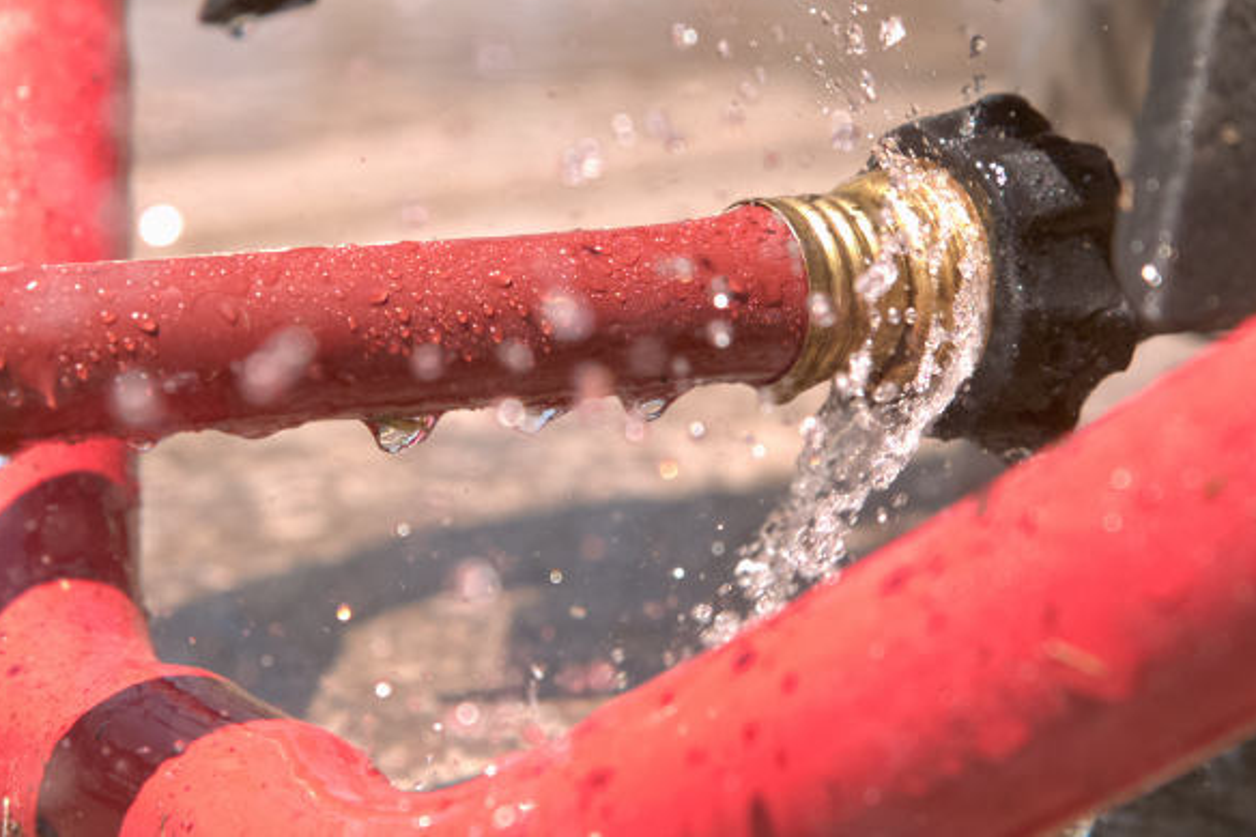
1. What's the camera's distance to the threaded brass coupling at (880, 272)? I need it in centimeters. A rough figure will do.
21 centimeters.
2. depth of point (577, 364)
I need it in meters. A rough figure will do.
0.21 meters.
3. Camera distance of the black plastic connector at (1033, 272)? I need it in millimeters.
216 millimeters.
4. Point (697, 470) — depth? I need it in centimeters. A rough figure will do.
35 centimeters.
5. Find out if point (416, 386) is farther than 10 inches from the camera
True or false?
False.
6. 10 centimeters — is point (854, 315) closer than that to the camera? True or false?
False.
